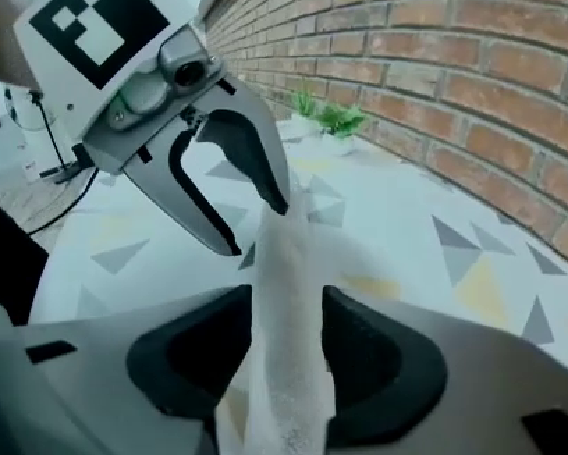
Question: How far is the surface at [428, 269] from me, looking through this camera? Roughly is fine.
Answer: Approximately 8 inches.

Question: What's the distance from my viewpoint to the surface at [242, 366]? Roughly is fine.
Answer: 6 inches, roughly.

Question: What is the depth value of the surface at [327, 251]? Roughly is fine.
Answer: Looks like 9 inches.

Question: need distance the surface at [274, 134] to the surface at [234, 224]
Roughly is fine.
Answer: Close to 5 inches.

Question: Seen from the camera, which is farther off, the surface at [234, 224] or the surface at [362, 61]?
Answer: The surface at [362, 61] is the farther one.

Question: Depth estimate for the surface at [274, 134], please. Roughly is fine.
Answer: The camera is 6 inches from the surface at [274, 134].

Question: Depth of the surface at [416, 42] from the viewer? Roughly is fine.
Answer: The depth is 9 inches.

